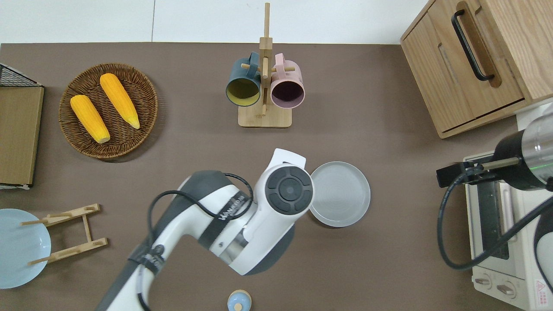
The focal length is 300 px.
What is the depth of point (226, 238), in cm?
41.9
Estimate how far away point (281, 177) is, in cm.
40.9
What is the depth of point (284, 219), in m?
0.40
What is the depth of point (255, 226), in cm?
41.1
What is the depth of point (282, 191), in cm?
40.3
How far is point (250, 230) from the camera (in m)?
0.41
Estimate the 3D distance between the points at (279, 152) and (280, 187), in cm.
17.2
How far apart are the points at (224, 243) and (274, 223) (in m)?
0.08
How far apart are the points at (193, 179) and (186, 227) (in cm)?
6.8
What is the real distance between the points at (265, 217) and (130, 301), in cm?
18.5
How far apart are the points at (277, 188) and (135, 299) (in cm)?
21.3
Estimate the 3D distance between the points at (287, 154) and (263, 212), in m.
0.19
